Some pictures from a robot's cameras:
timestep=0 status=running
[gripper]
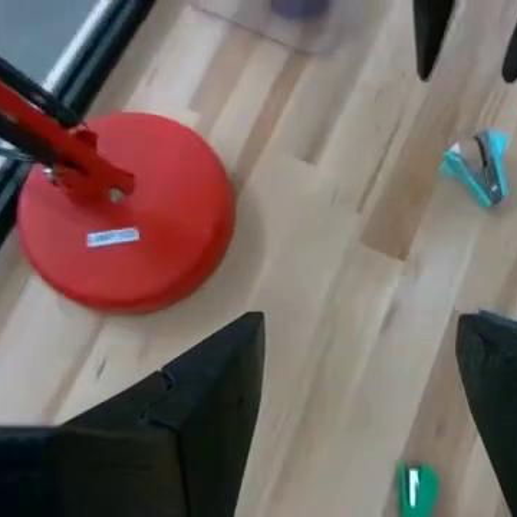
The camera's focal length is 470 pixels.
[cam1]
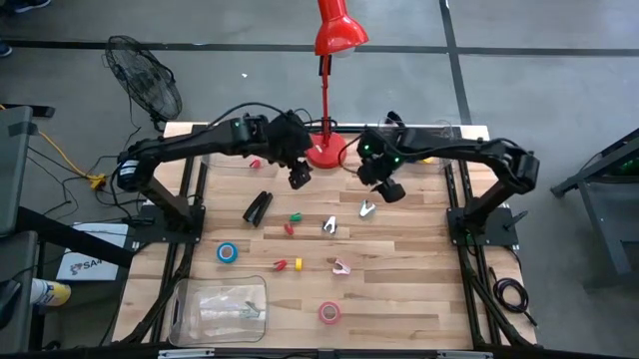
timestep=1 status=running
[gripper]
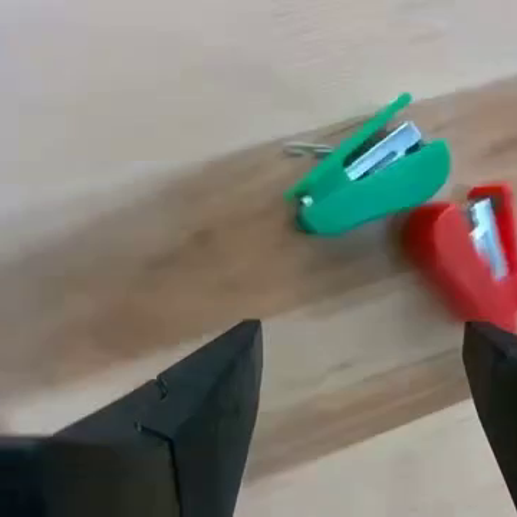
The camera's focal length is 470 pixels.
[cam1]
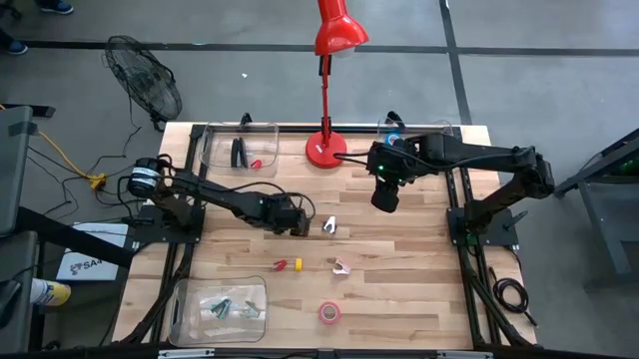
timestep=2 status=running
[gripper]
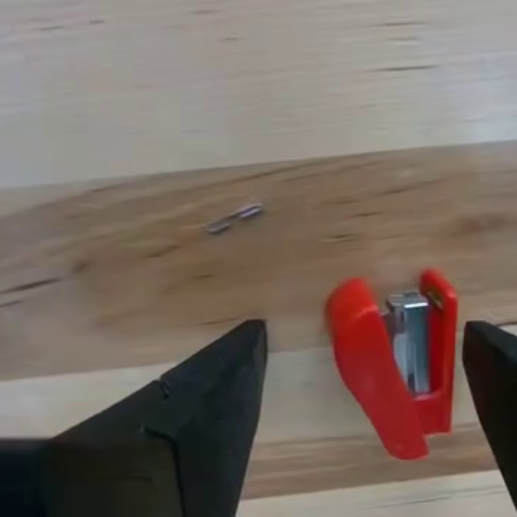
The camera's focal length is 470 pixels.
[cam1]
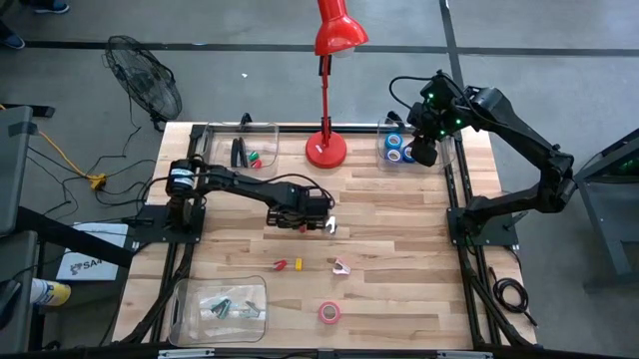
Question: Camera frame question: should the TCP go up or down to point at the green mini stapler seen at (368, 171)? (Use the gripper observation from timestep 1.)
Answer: Up

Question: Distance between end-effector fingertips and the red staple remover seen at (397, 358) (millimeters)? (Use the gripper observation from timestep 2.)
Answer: 16 mm

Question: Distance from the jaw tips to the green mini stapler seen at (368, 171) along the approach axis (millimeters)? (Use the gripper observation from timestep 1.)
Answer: 16 mm

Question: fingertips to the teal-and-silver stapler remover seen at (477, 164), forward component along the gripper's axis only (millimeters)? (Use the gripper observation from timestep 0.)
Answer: 280 mm

